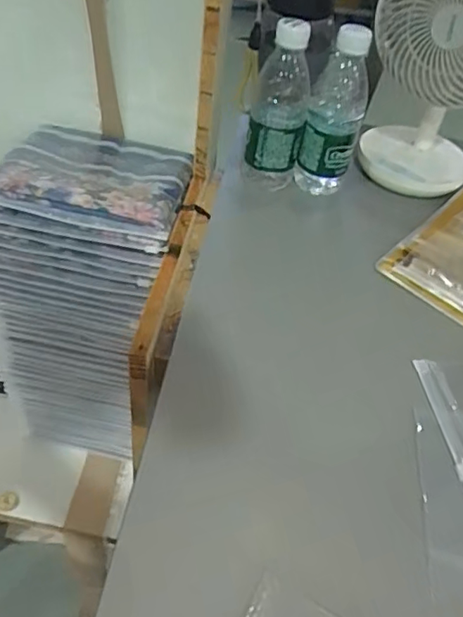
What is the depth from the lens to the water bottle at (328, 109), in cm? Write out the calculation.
Opposite edges: (356, 24), (317, 195)
Real span across the view: about 19.0 cm
Span in pixels = sqrt((356 - 317)^2 + (195 - 24)^2) = 175 px
Focal length: about 550 px
Depth = focal length * real span / span in pixels = 550 * 19.0 / 175 = 59.7 cm
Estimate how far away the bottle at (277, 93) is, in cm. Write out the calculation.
Opposite edges: (296, 18), (264, 185)
Real span across the view: about 18.2 cm
Span in pixels = sqrt((296 - 264)^2 + (185 - 18)^2) = 170 px
Depth = focal length * real span / span in pixels = 550 * 18.2 / 170 = 58.9 cm
